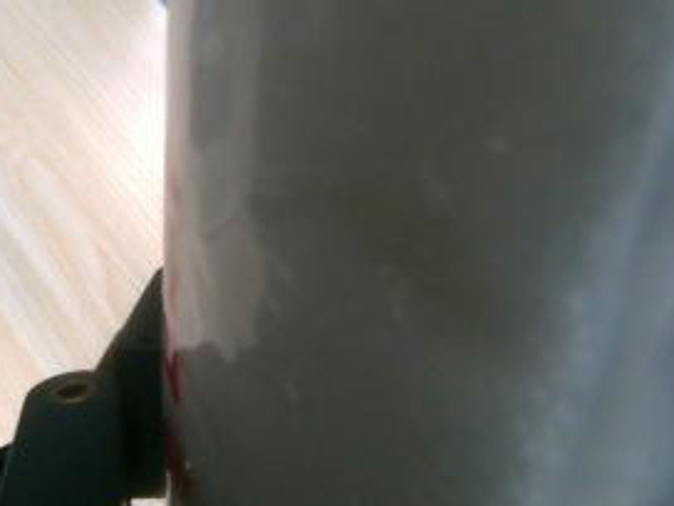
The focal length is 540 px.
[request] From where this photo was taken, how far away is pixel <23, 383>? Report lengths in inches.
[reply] Looks like 7.7 inches.
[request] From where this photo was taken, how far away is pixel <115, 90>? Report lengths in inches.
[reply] Looks like 15.2 inches.
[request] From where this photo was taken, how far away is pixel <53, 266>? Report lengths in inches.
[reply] Looks like 9.5 inches.
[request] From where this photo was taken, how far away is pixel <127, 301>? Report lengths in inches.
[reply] Looks like 10.3 inches.
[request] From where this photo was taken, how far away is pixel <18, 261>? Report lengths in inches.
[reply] Looks like 9.0 inches.
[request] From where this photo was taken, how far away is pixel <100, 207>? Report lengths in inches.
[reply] Looks like 11.4 inches.
